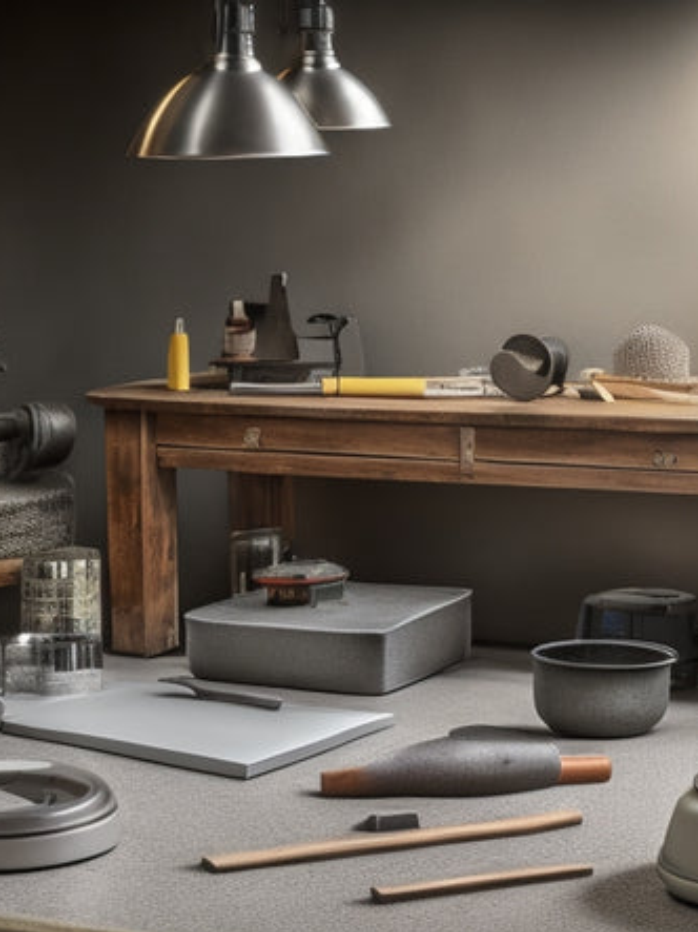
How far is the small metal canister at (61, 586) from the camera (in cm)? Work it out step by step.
Edge pixels: (66, 546), (66, 634)
Real span across the view: about 14.2 cm
Span in pixels = 634 - 546 = 88 px
Focal length: about 3200 px
Depth = focal length * real span / span in pixels = 3200 * 14.2 / 88 = 516.4 cm
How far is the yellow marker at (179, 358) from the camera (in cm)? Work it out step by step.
Edge pixels: (178, 317), (178, 392)
Real span across the view: about 13.2 cm
Span in pixels = 392 - 317 = 75 px
Depth = focal length * real span / span in pixels = 3200 * 13.2 / 75 = 563.2 cm
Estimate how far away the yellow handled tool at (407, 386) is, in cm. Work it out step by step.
Edge pixels: (320, 387), (493, 387)
Real span across the view: about 29.4 cm
Span in pixels = 493 - 320 = 173 px
Depth = focal length * real span / span in pixels = 3200 * 29.4 / 173 = 543.8 cm
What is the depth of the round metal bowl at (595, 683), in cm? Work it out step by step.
Edge pixels: (532, 688), (672, 688)
Real span across the view: about 20.2 cm
Span in pixels = 672 - 532 = 140 px
Depth = focal length * real span / span in pixels = 3200 * 20.2 / 140 = 461.7 cm
